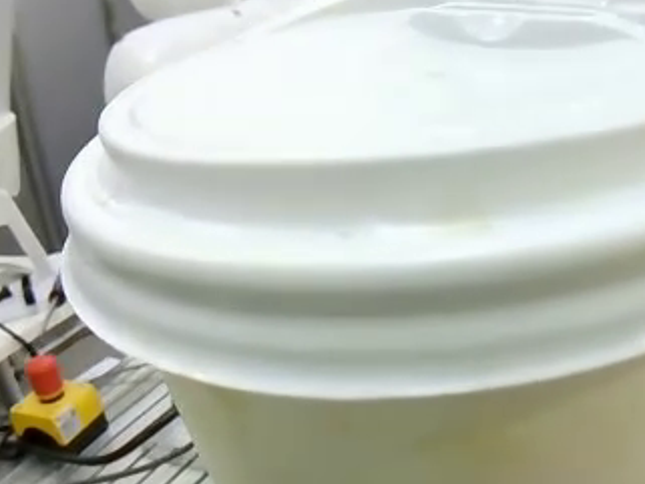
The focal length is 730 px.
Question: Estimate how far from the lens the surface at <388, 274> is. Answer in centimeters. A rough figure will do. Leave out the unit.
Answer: 5

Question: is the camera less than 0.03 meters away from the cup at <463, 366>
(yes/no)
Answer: no

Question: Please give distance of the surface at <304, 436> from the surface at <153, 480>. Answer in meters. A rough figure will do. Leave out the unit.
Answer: 0.67

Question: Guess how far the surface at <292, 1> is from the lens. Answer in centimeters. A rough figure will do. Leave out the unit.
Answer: 62

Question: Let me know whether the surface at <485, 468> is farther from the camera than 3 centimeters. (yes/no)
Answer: yes

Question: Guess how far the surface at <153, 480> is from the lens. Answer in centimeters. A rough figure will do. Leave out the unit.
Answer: 68

